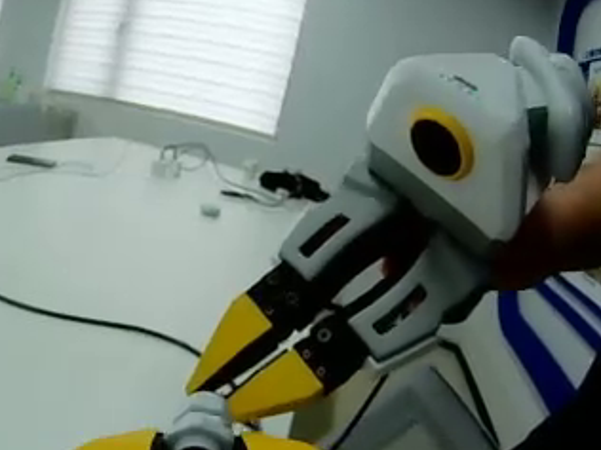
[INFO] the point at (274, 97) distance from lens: 2.370m.
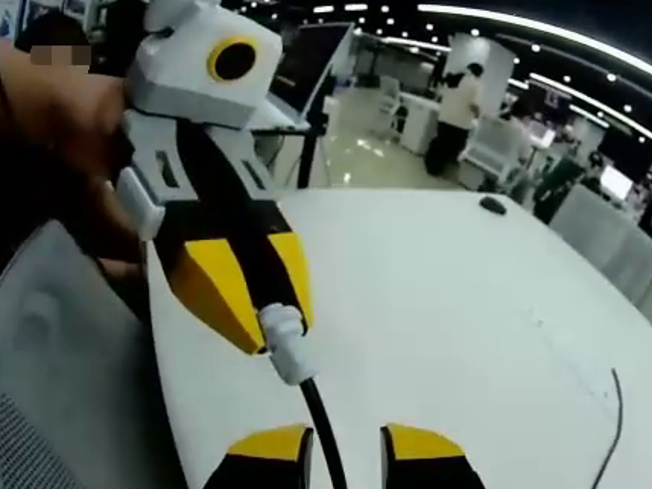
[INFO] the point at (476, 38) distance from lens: 4.500m.
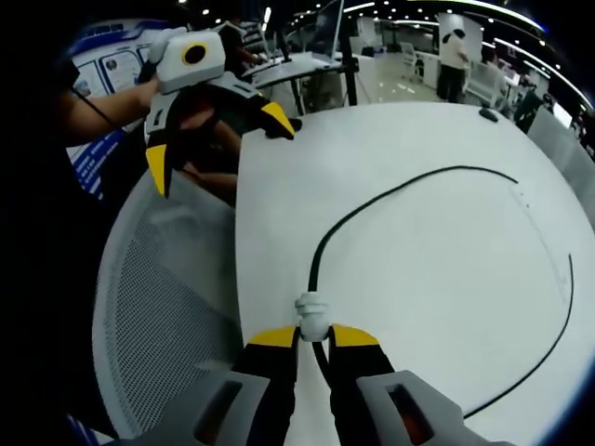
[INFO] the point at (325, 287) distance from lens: 0.236m.
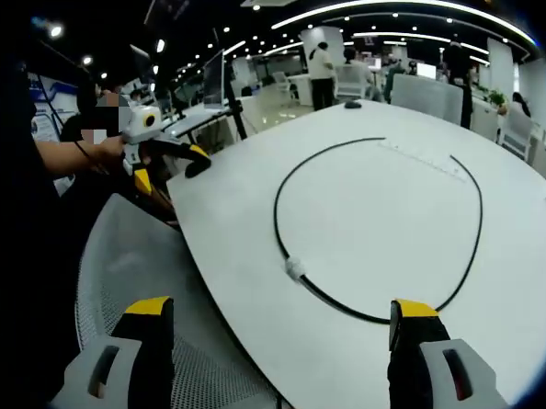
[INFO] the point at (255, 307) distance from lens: 0.235m.
